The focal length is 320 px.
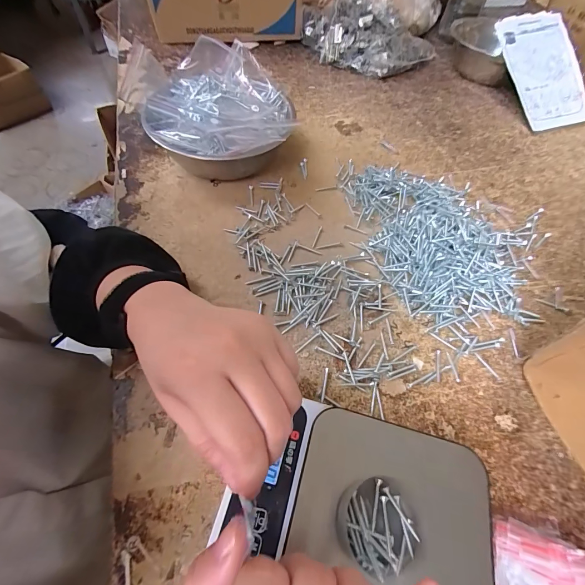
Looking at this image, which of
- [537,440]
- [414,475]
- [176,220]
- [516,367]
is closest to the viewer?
[414,475]

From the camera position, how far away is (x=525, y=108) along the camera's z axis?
591 millimetres

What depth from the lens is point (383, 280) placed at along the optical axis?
375 mm

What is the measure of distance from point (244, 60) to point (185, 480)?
52.8cm

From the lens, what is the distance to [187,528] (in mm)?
241

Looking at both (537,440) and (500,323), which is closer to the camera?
(537,440)

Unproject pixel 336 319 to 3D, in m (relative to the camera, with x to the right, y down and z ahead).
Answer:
(0.048, 0.030, 0.348)

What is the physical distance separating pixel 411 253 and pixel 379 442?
223mm

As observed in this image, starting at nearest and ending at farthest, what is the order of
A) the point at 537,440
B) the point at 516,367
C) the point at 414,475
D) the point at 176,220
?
the point at 414,475 < the point at 537,440 < the point at 516,367 < the point at 176,220

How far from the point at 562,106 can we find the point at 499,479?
2.265ft

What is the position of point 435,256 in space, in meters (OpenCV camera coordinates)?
(0.170, -0.043, 0.377)

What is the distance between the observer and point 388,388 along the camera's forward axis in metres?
0.310

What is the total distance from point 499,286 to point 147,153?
1.710 feet

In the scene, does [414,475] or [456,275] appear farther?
[456,275]

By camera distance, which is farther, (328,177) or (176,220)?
(328,177)

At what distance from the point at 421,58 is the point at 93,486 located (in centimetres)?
92.4

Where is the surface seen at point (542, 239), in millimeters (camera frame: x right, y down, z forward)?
(342, -73, 434)

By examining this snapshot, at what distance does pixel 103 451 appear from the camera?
304 mm

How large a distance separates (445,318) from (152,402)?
1.013ft

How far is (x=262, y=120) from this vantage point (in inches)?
15.71

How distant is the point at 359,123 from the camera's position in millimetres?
565

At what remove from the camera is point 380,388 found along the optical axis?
30.9 cm

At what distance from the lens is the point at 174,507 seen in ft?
0.811
